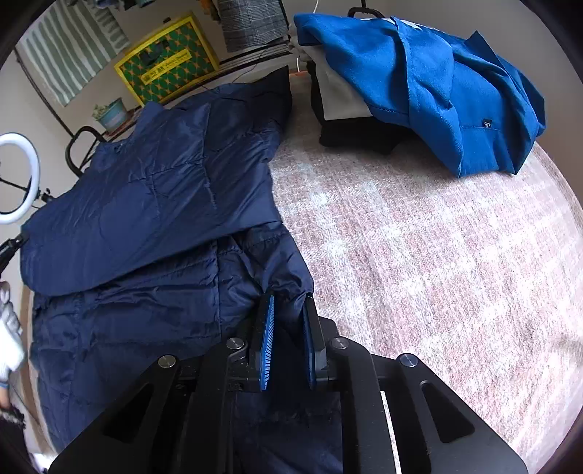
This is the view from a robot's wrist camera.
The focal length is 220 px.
[request] Quick sanity check: the spot at <395, 365> more than 160 millimeters out from the camera?
(A) No (B) Yes
[reply] (A) No
[request] Out of the spot at <178, 116> and the spot at <376, 246>, which is closer in?
(A) the spot at <178, 116> (B) the spot at <376, 246>
[reply] (B) the spot at <376, 246>
[request] Out of the spot at <191, 341> and the spot at <234, 373>, which one is the farther away?
(A) the spot at <191, 341> (B) the spot at <234, 373>
[reply] (A) the spot at <191, 341>
